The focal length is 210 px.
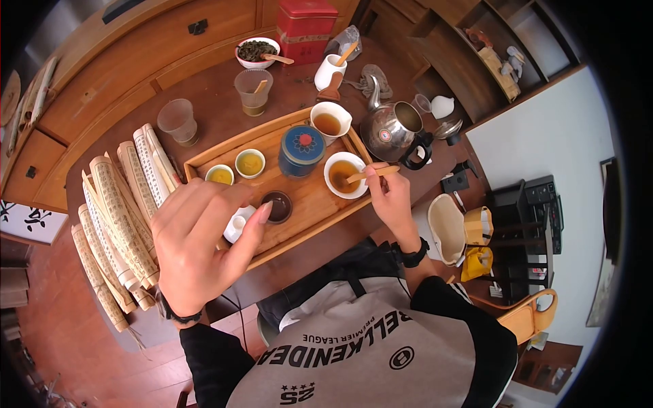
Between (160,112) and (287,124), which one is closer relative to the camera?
(160,112)

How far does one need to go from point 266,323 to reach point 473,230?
4.017 ft

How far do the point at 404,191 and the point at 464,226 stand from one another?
989 millimetres

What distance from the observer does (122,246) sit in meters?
0.275

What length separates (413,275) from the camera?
372 millimetres

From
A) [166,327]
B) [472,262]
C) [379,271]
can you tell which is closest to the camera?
[166,327]

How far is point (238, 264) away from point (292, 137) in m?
0.244

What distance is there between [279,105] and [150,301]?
54.8 cm

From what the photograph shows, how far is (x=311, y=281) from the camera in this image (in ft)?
1.754

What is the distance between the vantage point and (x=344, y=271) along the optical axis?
1.616 feet

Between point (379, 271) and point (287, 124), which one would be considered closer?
point (287, 124)

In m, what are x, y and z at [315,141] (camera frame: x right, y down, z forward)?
(0.024, -0.118, 0.339)

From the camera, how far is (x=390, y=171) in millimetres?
310

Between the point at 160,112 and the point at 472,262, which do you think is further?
the point at 472,262

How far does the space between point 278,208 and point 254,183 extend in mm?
75

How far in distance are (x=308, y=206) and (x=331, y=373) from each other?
320 millimetres

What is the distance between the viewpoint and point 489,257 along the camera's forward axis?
1.099 m

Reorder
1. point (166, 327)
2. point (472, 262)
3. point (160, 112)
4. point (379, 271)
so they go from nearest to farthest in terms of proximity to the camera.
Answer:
point (160, 112) → point (166, 327) → point (379, 271) → point (472, 262)

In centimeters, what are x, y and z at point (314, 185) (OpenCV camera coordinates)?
(2.7, -5.6, 44.3)

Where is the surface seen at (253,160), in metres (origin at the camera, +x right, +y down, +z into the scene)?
(-0.099, -0.105, 0.410)

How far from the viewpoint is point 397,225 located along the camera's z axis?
13.06 inches

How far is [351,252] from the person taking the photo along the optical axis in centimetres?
51.5

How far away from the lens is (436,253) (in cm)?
90.3
